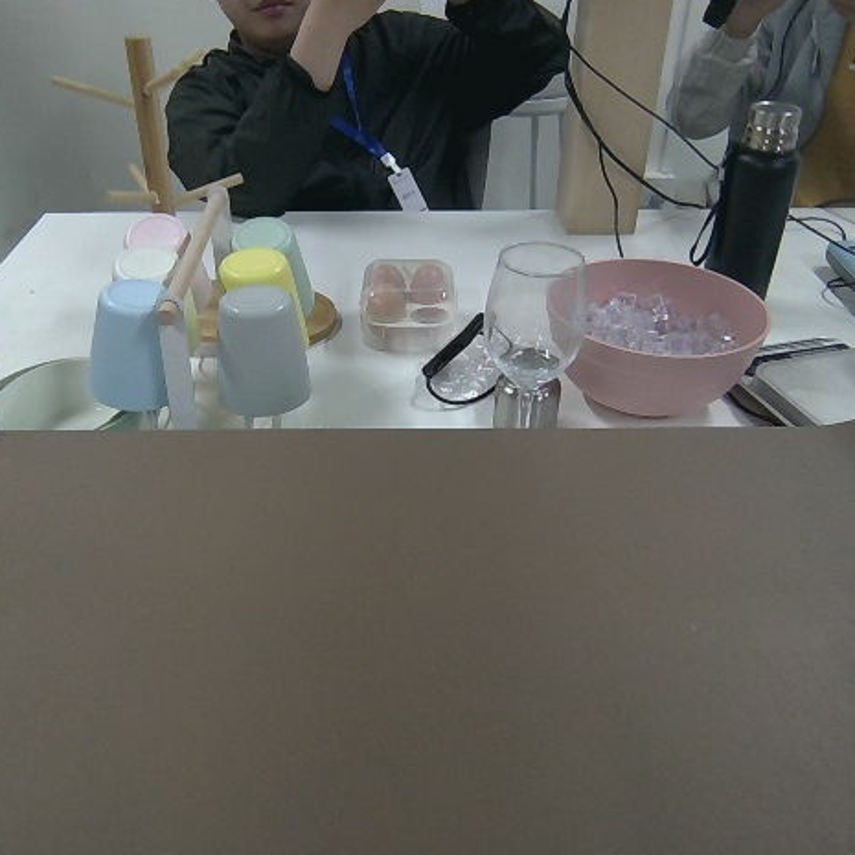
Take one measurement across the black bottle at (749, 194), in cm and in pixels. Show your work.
Real span ≈ 7.3 cm
Opposite edges: (721, 187), (789, 204)
Span in the image = sqrt((789 - 721)^2 + (204 - 187)^2) = 70 px
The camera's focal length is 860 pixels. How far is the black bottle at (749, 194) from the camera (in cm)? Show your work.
Distance from the camera = focal length * real span / span in the image = 860 * 7.3 / 70 = 89.7 cm
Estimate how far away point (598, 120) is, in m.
1.16
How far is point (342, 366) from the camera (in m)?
0.98
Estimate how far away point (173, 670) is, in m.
0.42
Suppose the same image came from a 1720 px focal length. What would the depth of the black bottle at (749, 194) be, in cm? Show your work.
Distance from the camera = focal length * real span / span in the image = 1720 * 7.3 / 70 = 179.4 cm
